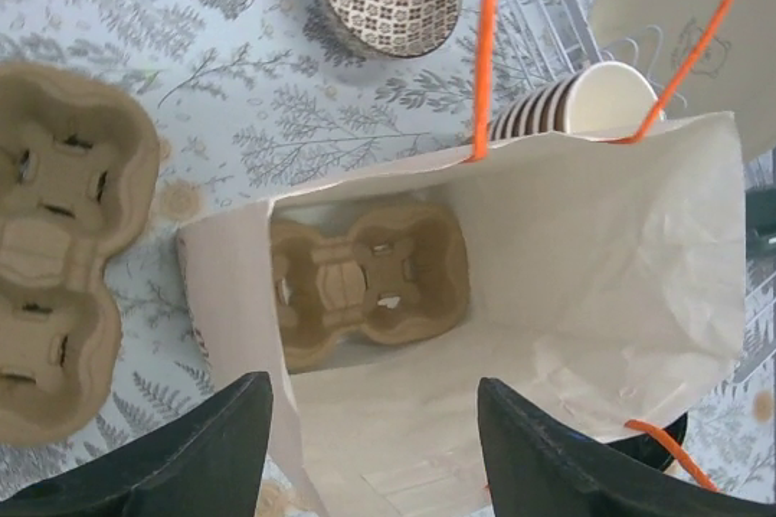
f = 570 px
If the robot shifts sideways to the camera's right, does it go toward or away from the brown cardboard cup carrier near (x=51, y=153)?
Away from.
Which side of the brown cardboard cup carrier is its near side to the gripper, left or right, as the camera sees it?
Right.
